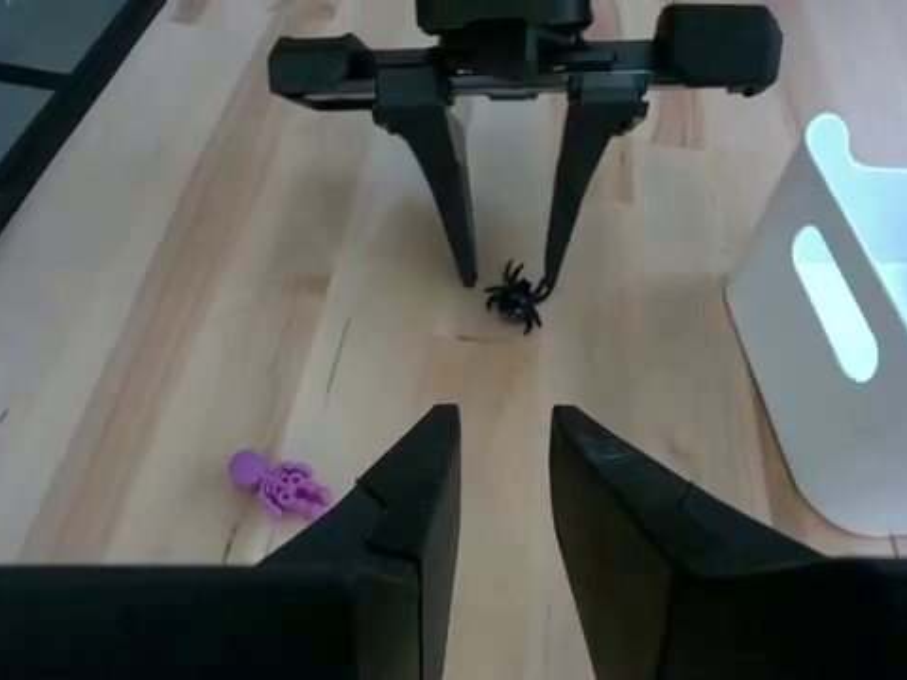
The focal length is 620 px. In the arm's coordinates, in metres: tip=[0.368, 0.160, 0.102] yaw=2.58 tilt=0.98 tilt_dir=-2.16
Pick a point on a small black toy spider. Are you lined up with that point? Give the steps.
Small black toy spider: pixel (514, 299)
Going straight down, the gripper lands at: (478, 590)
Offset right in the image ≈ 0.016 m
Offset up in the image ≈ 0.114 m
Image right, in the arm's axes = (cos(yaw), sin(yaw)) = (cos(2.58), sin(2.58)) = (-0.846, 0.533)
Image up, in the arm's axes = (-sin(yaw), cos(yaw)) = (-0.533, -0.846)
Move = offset right · image right + offset up · image up = 0.016 · (-0.846, 0.533) + 0.114 · (-0.533, -0.846) = (-0.074, -0.088) m
Goal = tip + move = (0.368, 0.160) + (-0.074, -0.088) = (0.294, 0.072) m
Distance to move = √((-0.074)² + (-0.088)²) = 0.115 m
Lined up (within 0.02 m)? 0.115 ≥ 0.02, so no
